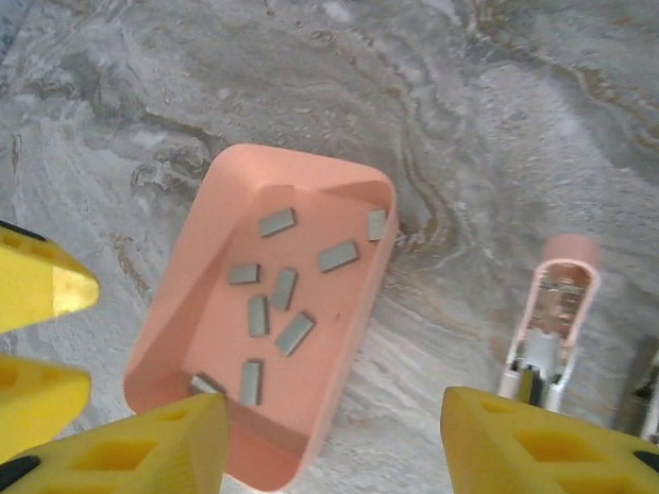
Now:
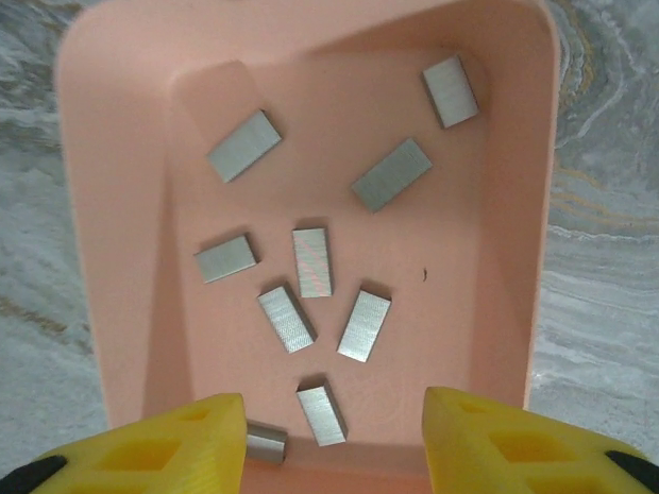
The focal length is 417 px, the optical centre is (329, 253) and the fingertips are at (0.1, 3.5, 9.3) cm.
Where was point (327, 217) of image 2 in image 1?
[299, 268]
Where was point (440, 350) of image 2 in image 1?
[330, 365]
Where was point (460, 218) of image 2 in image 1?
[364, 290]
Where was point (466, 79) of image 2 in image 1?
[385, 221]
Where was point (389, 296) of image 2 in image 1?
[314, 322]
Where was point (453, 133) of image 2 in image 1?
[372, 244]
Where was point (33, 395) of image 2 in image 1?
[110, 322]
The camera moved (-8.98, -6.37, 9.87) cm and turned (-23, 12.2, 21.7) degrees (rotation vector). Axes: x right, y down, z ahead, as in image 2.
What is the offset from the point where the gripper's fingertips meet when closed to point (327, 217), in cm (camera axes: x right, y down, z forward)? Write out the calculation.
Same point in image 1: (299, 268)
Lens distortion: small
With the camera's turn undone = (299, 268) rotated by (23, -12.2, -21.7) degrees = (178, 124)
Shift in x = 178 - 327 = -149 px
Pixels from centre = 178 - 329 = -151 px
Depth = (focal length * move right - pixels from centre * move ahead) / shift = (417 * (-8.98) - (-151) * 9.87) / (-149) = (-3744.66 - (-1490.37)) / (-149) = -2254.29 / (-149) = 15.1 cm
Right of the camera = (x - centre x) * depth / focal length = (327 - 329) * 15.1 / 417 = -0.1 cm
Down from the camera = (y - centre y) * depth / focal length = (217 - 253) * 15.1 / 417 = -1.3 cm
Offset = (right, down, depth) - fingertips = (-0.1, -1.3, 15.1) - (0.1, 3.5, 9.3) = (-0.2, -4.8, 5.8) cm
If I closed now, would that point be between the fingertips? no
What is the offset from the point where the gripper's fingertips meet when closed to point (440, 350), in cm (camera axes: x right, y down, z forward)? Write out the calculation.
Same point in image 1: (330, 365)
Lens distortion: small
With the camera's turn undone = (330, 365) rotated by (23, -12.2, -21.7) degrees = (252, 207)
Shift in x = 252 - 440 = -188 px
Pixels from centre = 252 - 329 = -77 px
Depth = (focal length * move right - pixels from centre * move ahead) / shift = (417 * (-8.98) - (-77) * 9.87) / (-188) = (-3744.66 - (-759.99)) / (-188) = -2984.67 / (-188) = 15.9 cm
Right of the camera = (x - centre x) * depth / focal length = (440 - 329) * 15.9 / 417 = 4.2 cm
Down from the camera = (y - centre y) * depth / focal length = (350 - 253) * 15.9 / 417 = 3.7 cm
Offset = (right, down, depth) - fingertips = (4.2, 3.7, 15.9) - (0.1, 3.5, 9.3) = (4.1, 0.2, 6.6) cm
If I closed now, would that point be between the fingertips? no
